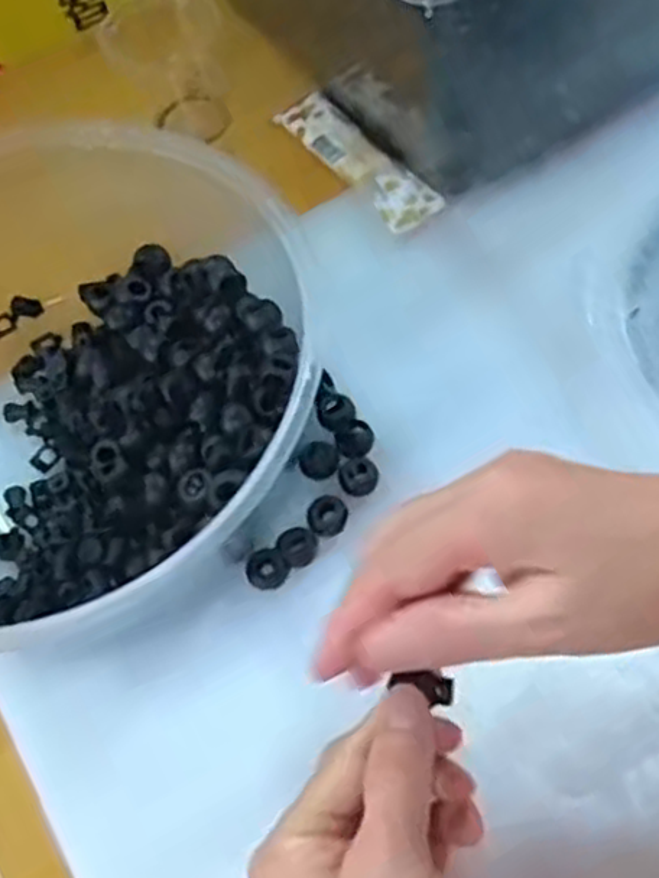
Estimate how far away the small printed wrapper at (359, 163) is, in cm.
54.0
